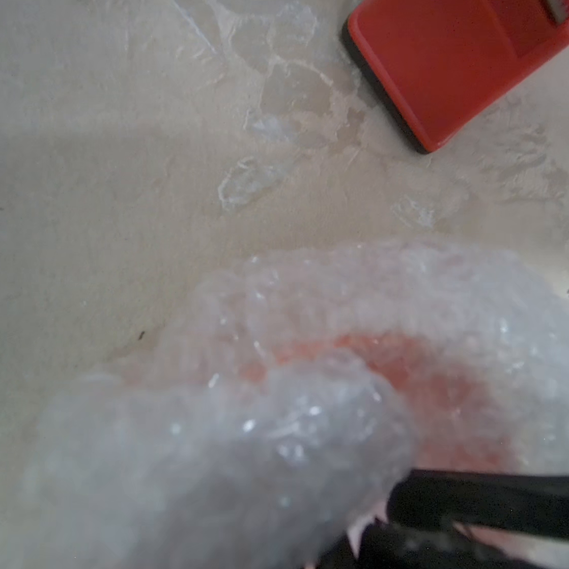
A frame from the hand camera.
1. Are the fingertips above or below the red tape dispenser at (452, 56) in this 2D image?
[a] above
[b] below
[b]
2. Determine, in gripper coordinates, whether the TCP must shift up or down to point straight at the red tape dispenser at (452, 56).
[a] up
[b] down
[a]
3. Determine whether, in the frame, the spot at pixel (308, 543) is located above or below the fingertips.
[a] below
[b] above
[a]
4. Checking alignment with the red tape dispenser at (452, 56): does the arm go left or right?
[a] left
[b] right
[b]
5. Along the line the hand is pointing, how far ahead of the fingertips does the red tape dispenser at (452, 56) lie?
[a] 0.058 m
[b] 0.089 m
[b]
